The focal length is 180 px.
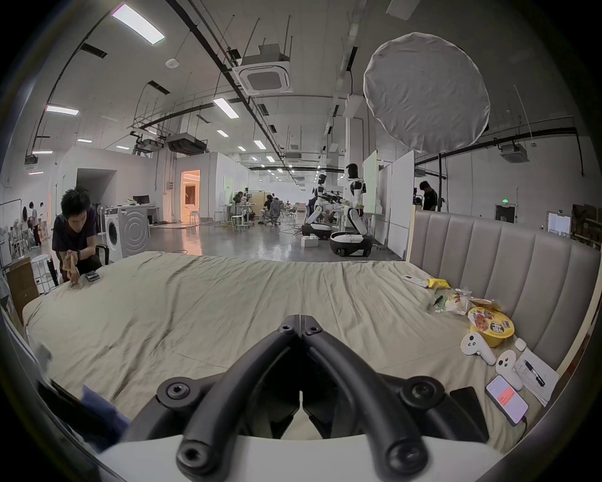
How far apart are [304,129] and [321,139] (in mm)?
882

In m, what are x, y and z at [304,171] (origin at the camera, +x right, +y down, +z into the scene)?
(0.146, -2.812, 6.864)

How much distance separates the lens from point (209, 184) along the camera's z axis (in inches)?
249.14

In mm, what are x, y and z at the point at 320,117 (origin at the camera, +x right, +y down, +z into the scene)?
(762, -4959, 6035)

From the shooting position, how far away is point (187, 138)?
4.96m

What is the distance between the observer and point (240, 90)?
3.25 m

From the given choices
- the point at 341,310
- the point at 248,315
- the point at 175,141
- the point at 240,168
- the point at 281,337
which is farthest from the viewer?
the point at 240,168

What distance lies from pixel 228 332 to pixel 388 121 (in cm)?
143.3

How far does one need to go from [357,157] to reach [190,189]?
675.6 cm

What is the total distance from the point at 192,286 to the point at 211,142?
26.294 ft

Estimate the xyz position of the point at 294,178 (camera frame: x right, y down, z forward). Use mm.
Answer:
(-267, -2481, 6784)

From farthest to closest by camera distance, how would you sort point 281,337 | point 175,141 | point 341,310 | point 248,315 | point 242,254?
point 175,141 → point 242,254 → point 341,310 → point 248,315 → point 281,337

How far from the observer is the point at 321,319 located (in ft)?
1.67

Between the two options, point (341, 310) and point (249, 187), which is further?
point (249, 187)

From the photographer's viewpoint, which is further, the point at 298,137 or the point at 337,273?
the point at 298,137

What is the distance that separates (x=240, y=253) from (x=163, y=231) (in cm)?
373.9

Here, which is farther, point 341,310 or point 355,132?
point 355,132

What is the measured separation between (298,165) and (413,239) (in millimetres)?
6936

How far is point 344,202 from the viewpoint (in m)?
2.67

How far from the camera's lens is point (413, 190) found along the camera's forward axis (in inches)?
87.71

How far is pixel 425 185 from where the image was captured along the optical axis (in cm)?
328.8

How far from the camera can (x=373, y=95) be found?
847 millimetres

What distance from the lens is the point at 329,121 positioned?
18.855 ft
